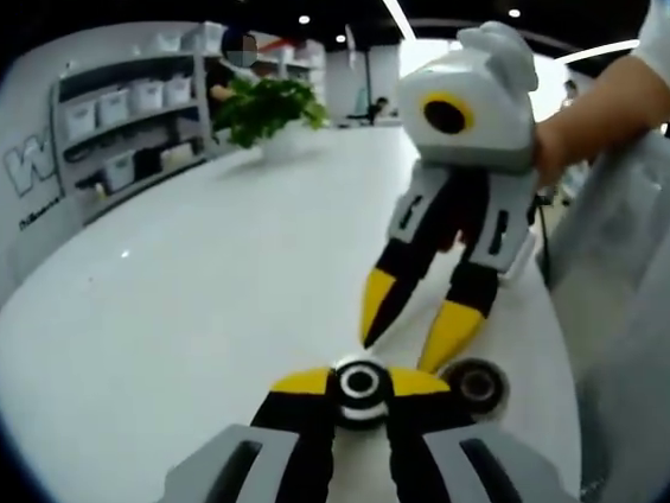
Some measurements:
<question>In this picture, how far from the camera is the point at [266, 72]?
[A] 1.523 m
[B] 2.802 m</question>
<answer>B</answer>
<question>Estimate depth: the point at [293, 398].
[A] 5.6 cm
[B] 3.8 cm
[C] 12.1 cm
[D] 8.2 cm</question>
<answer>D</answer>
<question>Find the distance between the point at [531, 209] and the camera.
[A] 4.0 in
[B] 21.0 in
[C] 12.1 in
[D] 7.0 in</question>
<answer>A</answer>
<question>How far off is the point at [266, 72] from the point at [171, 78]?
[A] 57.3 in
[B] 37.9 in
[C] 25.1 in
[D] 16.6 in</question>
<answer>A</answer>
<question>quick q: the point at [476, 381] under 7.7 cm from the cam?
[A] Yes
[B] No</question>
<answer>B</answer>
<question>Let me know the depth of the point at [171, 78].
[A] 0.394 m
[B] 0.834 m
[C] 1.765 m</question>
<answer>C</answer>
